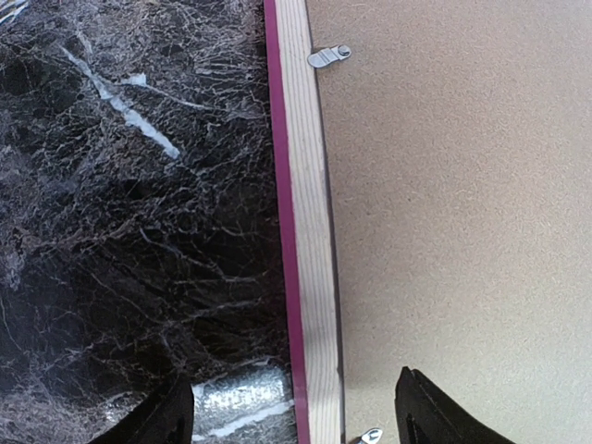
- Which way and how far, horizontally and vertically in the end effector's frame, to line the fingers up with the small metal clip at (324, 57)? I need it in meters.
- 0.014 m to the right; 0.103 m up
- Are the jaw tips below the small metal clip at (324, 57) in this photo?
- yes
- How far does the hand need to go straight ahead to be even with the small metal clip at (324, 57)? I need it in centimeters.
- 9.5 cm
